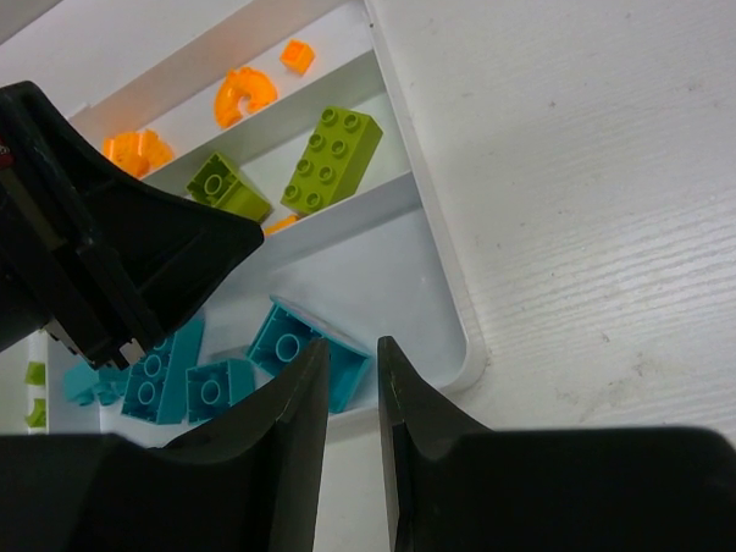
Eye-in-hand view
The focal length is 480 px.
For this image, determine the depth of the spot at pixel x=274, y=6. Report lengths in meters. Its depth is about 0.310 m.
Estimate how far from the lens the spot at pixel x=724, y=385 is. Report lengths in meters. 0.187 m.
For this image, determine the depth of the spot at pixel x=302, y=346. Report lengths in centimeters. The spot at pixel x=302, y=346 sits about 22.5 cm away.
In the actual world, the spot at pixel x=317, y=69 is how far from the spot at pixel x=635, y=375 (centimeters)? I get 25.5 cm.
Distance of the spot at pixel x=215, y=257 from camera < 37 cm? yes
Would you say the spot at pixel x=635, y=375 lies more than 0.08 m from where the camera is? yes
